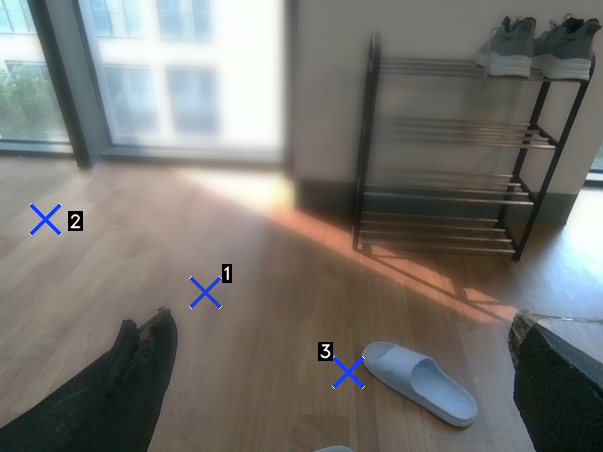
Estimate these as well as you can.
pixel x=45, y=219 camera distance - 121.9 cm
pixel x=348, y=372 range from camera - 74.4 cm
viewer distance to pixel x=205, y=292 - 93.0 cm
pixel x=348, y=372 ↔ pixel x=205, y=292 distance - 37.6 cm
